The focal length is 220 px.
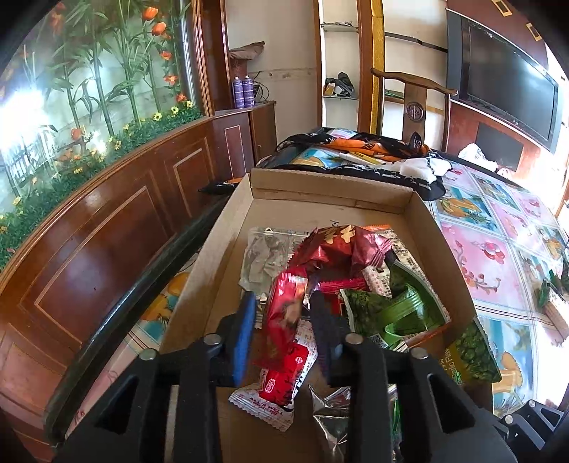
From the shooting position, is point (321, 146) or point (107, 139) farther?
point (107, 139)

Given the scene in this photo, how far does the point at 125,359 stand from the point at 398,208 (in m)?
0.331

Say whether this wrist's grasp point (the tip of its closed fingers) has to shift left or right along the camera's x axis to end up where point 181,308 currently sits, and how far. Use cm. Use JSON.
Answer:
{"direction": "left", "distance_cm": 6.6}

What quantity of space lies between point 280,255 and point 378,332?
0.092 metres

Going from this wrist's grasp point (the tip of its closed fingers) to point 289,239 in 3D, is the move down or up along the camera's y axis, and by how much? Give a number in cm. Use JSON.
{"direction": "up", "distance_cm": 3.5}

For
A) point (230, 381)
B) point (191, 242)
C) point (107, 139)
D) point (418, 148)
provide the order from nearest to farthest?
point (230, 381) < point (191, 242) < point (418, 148) < point (107, 139)

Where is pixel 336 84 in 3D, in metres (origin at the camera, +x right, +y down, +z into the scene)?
(0.336, -0.987, 1.109)

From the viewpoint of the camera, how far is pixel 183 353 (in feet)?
0.238

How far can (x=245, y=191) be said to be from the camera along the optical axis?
243mm

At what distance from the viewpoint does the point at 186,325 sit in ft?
0.422

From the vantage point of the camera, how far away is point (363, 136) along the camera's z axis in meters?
0.435

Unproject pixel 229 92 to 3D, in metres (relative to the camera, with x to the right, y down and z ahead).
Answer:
(-0.353, -0.956, 1.160)

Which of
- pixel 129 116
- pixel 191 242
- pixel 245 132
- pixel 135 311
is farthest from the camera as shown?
pixel 245 132

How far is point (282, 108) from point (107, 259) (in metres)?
1.493

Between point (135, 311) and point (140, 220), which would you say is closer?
point (135, 311)

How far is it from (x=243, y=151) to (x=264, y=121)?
27.9 cm

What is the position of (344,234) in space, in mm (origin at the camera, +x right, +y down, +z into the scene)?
(42, -4, 147)

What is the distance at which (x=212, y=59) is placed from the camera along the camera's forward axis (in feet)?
3.296

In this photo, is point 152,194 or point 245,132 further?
point 245,132

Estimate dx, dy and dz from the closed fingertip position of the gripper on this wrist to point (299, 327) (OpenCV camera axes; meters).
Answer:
(0.011, 0.022, 0.002)

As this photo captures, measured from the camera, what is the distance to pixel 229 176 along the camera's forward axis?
1368 millimetres

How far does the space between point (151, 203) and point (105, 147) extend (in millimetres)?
338

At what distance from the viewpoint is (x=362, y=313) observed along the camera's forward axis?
118 millimetres

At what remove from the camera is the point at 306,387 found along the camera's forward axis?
11.4 centimetres

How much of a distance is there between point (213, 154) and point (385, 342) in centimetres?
131.2

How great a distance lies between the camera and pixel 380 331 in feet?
0.349

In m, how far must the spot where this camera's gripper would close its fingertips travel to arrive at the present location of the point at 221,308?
0.061
